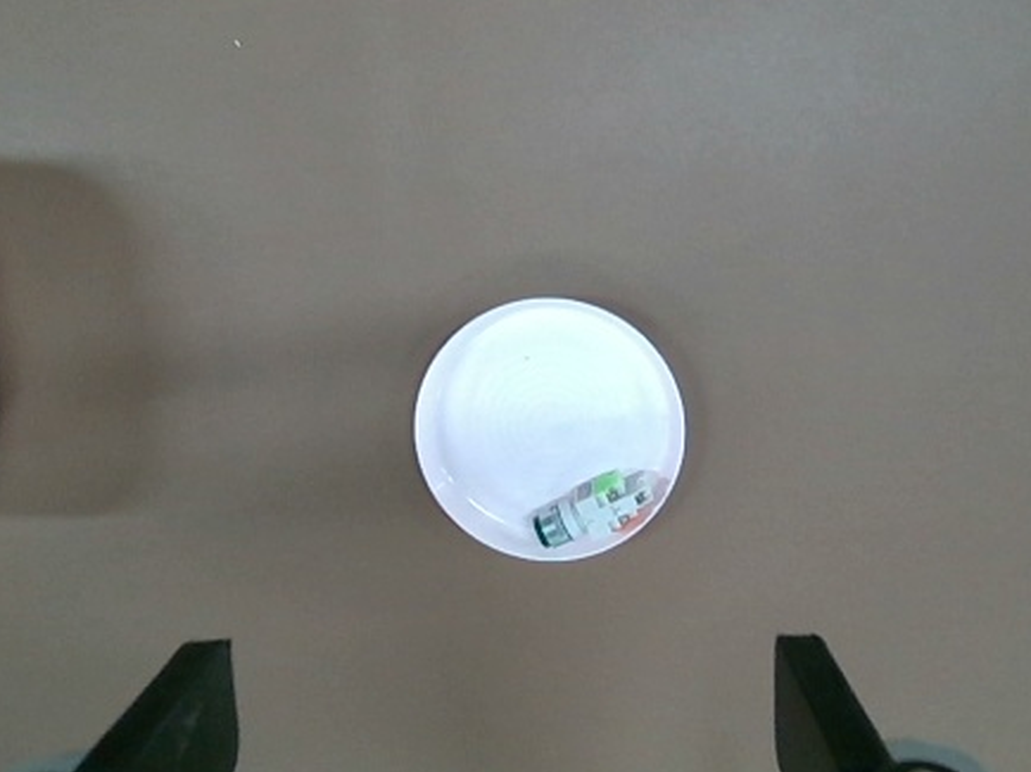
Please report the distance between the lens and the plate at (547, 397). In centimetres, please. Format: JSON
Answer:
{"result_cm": 63.7}
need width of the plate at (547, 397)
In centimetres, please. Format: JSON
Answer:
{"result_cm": 18.4}
